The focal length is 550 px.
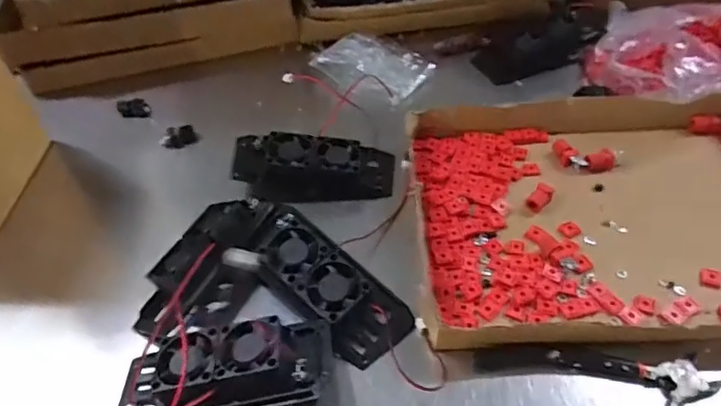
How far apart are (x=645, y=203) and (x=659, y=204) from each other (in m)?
0.011

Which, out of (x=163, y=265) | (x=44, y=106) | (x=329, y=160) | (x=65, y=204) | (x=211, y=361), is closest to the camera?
(x=211, y=361)

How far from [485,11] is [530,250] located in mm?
310

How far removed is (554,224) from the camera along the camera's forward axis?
0.446m

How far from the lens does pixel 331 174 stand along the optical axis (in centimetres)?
46.1

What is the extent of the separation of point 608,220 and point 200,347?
326mm

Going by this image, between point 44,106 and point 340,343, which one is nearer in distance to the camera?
point 340,343

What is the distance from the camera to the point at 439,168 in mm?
484

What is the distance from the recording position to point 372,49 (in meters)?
0.619

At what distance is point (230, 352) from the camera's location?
1.127 feet

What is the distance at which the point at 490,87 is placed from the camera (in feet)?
1.935

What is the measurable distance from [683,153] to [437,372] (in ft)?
1.018

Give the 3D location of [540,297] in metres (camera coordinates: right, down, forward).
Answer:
(0.127, 0.067, 0.390)

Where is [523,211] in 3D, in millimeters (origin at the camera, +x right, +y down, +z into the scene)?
(135, 7, 458)

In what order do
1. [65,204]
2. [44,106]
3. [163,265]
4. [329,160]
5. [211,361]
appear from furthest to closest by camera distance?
1. [44,106]
2. [65,204]
3. [329,160]
4. [163,265]
5. [211,361]

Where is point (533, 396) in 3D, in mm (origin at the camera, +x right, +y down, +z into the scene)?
(110, 124, 353)

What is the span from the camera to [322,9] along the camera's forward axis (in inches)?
24.64

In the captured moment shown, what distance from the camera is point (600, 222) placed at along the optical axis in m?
0.442

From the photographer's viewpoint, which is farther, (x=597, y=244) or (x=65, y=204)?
(x=65, y=204)

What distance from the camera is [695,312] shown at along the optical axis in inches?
14.89

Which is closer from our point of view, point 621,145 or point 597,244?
point 597,244

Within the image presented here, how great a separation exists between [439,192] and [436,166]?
0.033 m

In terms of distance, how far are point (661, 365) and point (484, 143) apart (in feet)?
0.762
